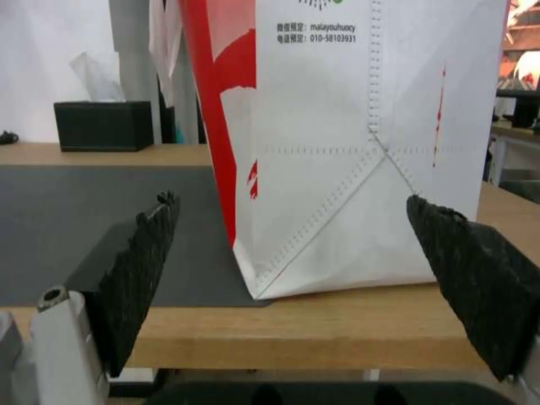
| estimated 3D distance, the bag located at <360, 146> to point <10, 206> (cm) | 50.3 |
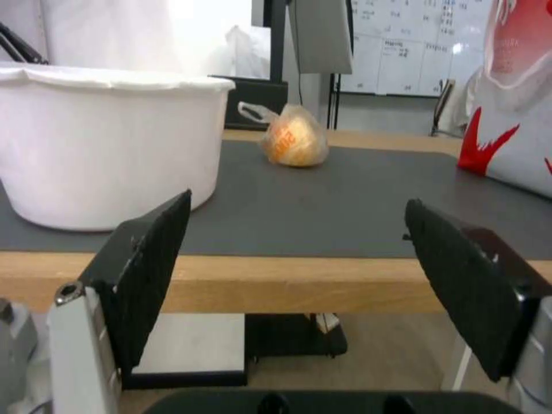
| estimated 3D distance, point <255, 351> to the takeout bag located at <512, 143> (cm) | 98.8 |
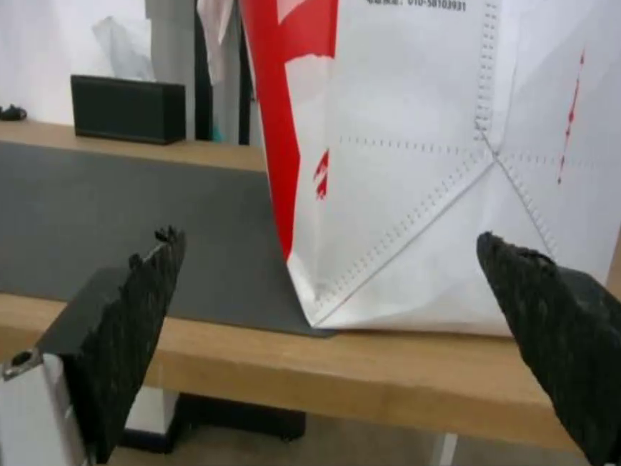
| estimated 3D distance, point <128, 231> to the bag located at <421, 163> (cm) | 28.7 |
